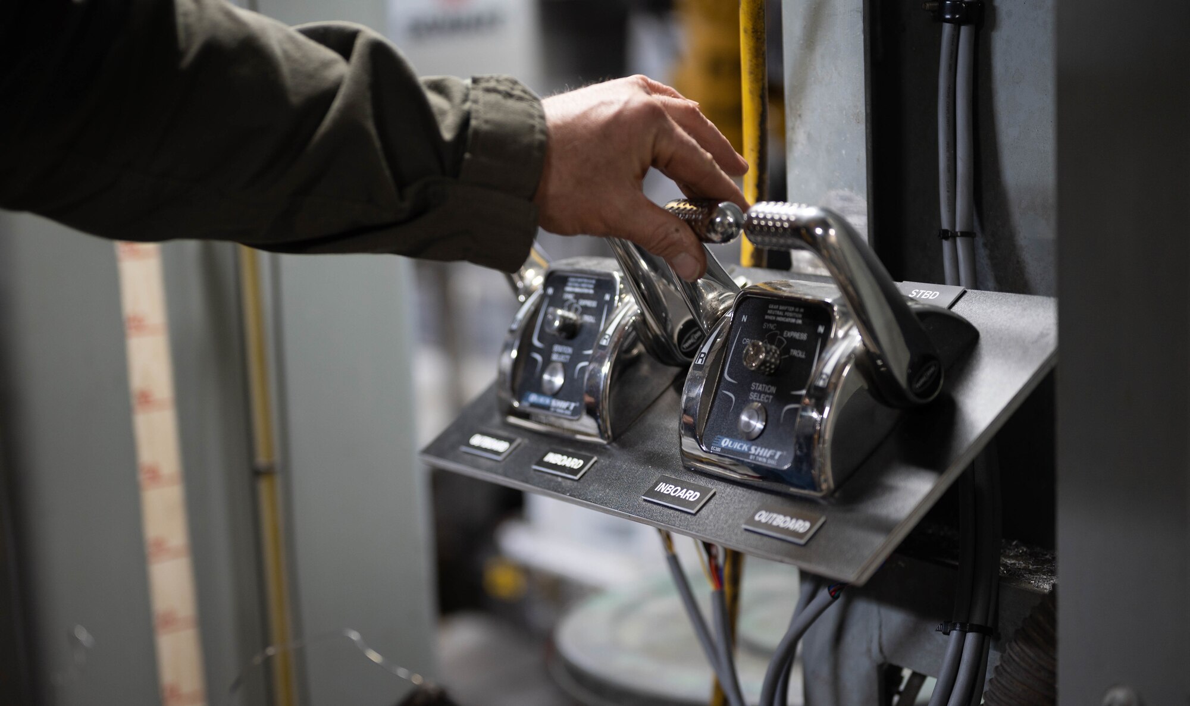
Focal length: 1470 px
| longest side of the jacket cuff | 12.4 cm. |
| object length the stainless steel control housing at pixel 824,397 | 19.4 cm. |
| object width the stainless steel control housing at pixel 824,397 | 13.0 cm. |
